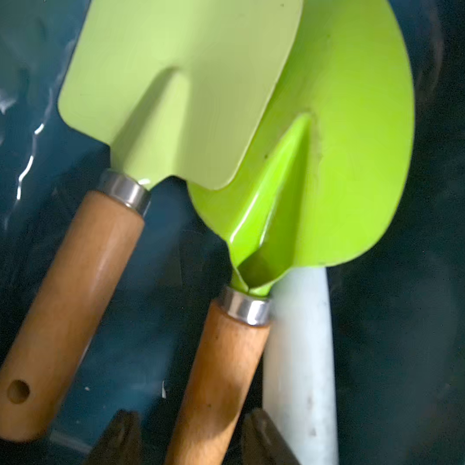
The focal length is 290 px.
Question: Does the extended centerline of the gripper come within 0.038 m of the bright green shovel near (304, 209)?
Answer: no

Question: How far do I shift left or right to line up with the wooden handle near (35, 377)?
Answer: left: 4.7 cm

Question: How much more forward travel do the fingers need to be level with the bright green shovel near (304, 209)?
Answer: 2.5 cm

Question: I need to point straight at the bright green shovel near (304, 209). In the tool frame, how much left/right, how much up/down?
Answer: right: 3.5 cm, up: 6.0 cm

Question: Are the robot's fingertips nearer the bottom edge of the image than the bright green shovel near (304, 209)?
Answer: yes

